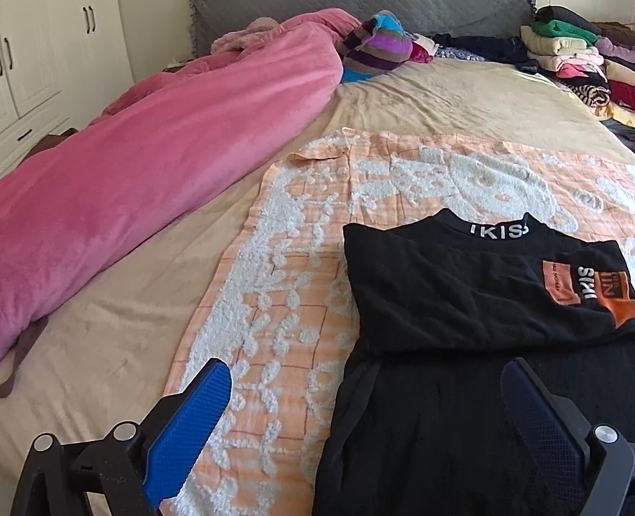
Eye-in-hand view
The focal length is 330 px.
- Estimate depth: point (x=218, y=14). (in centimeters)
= 163.6
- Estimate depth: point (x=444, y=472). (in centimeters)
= 20.6
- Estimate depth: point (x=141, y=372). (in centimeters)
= 32.6
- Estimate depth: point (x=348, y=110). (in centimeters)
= 82.8
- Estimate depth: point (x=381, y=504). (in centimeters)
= 19.5
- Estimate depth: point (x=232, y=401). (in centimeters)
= 29.0
